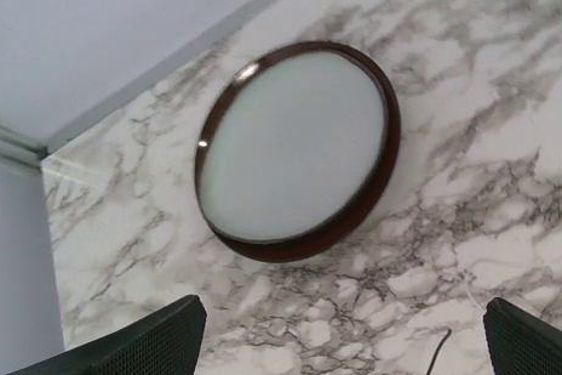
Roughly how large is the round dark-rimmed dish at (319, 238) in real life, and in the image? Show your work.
True span: about 20.2 cm
Edge pixels: (244, 255), (349, 46)
Span in pixels = sqrt((349 - 244)^2 + (255 - 46)^2) = 234 px
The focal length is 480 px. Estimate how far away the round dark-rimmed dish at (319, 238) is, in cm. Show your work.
Depth = focal length * true span / span in pixels = 480 * 20.2 / 234 = 41.4 cm
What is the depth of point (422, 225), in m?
0.382
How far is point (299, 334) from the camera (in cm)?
40.3
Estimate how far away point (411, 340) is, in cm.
36.7
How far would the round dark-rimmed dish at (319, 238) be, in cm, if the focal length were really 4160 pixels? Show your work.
Depth = focal length * true span / span in pixels = 4160 * 20.2 / 234 = 359.1 cm
